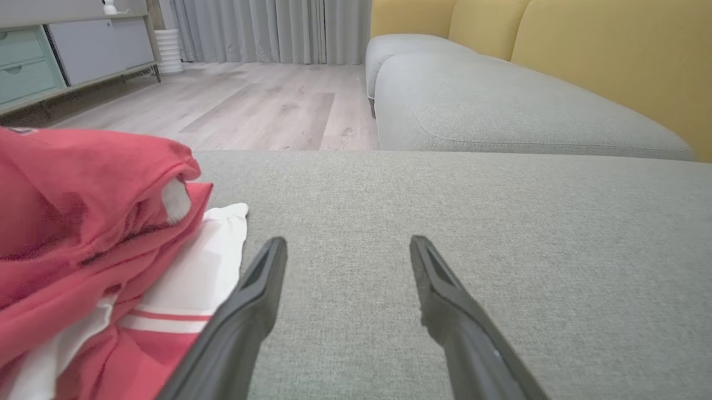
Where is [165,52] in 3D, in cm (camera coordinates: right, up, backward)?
(-165.0, 127.8, -266.9)

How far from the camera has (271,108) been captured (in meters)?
1.906

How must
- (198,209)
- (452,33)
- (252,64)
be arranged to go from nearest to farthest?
(198,209) < (452,33) < (252,64)

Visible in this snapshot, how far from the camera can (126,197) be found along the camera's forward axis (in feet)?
0.457

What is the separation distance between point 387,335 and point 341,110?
1.833 meters

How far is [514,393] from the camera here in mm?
54

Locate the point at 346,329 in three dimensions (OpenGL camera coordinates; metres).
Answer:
(-0.005, -0.071, -0.165)

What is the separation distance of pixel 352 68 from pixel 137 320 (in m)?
3.351

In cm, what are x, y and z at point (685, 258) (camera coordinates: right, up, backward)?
(23.3, -4.1, -21.2)

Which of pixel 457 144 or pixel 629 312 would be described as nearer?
pixel 629 312

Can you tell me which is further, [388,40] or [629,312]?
[388,40]

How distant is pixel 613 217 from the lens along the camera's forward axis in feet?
0.836

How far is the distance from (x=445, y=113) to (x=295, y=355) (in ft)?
1.920

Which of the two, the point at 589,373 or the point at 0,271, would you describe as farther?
the point at 589,373

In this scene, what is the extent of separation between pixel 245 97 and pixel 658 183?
2177 millimetres

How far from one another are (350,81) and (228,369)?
2784mm

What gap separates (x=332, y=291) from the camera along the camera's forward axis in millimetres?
186

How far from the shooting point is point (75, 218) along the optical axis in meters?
0.130

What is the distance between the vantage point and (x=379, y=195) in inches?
11.18

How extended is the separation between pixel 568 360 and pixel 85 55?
2526 millimetres

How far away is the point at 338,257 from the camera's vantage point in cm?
21.2

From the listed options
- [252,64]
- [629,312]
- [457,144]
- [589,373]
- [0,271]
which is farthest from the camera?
[252,64]

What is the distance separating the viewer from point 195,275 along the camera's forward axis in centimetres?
19.2
